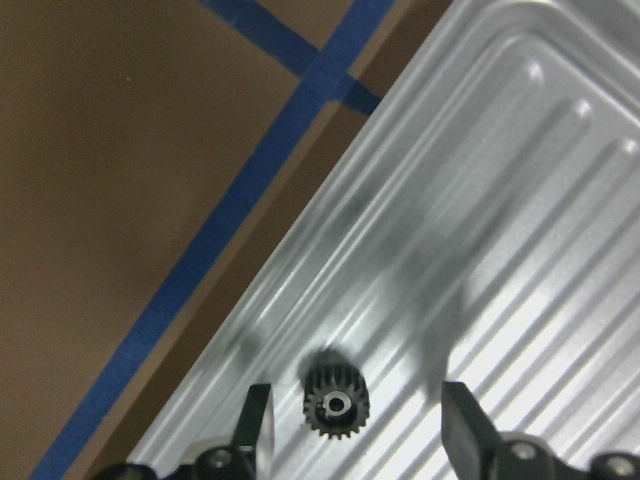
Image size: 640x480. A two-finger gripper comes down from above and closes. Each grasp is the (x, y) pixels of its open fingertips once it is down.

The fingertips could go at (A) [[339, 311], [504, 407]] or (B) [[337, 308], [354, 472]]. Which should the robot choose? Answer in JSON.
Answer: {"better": "B", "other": "misses"}

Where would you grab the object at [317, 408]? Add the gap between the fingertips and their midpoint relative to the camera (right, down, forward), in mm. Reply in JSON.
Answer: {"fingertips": [[272, 392], [403, 395]], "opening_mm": 43, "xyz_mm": [4, 52, 153]}

